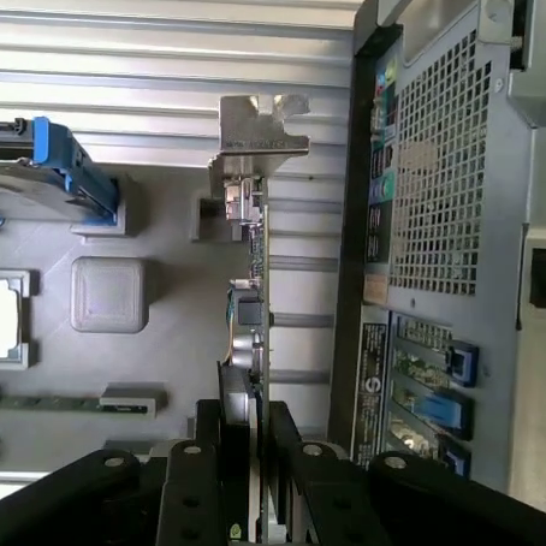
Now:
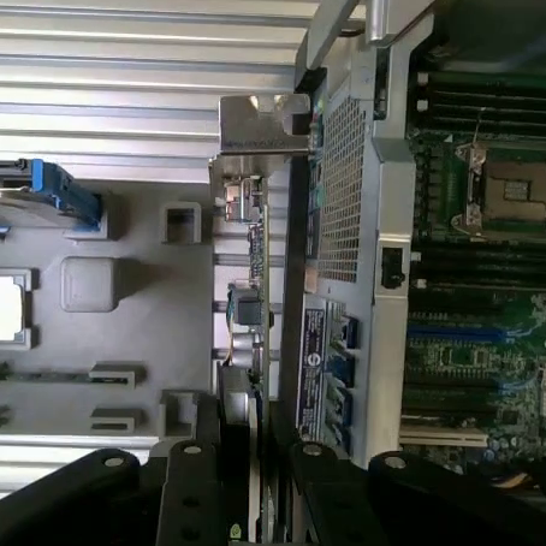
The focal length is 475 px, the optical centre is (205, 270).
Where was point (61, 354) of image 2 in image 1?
[66, 374]
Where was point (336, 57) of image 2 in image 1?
[416, 12]
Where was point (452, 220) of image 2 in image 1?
hidden
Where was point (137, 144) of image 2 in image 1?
[160, 122]
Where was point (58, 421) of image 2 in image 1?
[60, 456]
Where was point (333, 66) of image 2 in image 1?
[412, 24]
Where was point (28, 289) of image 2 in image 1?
[25, 295]
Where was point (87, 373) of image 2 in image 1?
[96, 398]
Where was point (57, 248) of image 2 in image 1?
[62, 245]
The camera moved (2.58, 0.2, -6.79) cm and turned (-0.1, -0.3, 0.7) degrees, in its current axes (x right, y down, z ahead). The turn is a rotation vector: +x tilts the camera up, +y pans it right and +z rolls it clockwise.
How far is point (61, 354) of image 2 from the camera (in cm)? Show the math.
Match in image 1: (66, 374)
Lens distortion: small
Corrected for the turn = (66, 374) rotated by (0.1, 0.3, -0.7) degrees = (70, 375)
Parallax in y = 375 − 354 = 21 px
Pixels from centre = 375 − 270 = 105 px
Depth = (focal length × move down − pixels from centre × move ahead) ÷ parallax = (475 × 0.2 − 105 × (-6.79)) ÷ 21 = (95 − (-712.95)) ÷ 21 = 807.95 ÷ 21 = 38.5 cm
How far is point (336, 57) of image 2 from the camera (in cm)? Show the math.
Match in image 1: (416, 12)
Lens distortion: small
Corrected for the turn = (416, 12) rotated by (0.1, 0.3, -0.7) degrees = (416, 8)
Parallax in x = 416 − 336 = 80 px
Pixels from centre = 416 − 205 = 211 px
Depth = (focal length × move right − pixels from centre × move ahead) ÷ parallax = (475 × 2.58 − 211 × (-6.79)) ÷ 80 = (1225.5 − (-1432.69)) ÷ 80 = 2658.19 ÷ 80 = 33.2 cm
